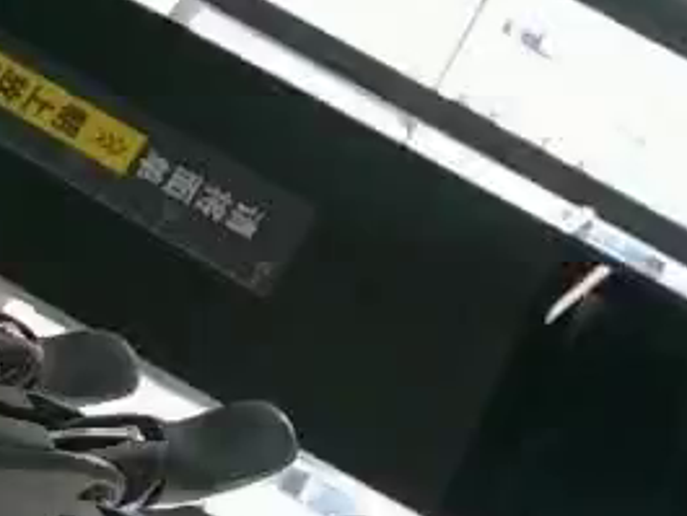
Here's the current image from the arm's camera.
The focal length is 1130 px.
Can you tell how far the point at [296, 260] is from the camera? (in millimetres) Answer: Around 502 millimetres
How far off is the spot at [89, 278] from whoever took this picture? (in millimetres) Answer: Around 490 millimetres
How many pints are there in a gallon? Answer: There are eight pints in a gallon.
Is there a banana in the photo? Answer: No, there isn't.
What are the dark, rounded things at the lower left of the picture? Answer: The gripper's fingers
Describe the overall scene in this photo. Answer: A wide, dark band runs diagonally across the view between bright white edges. A strip with a yellow label and pale printed characters lies on the dark area at the left. Dark, rounded gripper fingers reach in from the lower left.
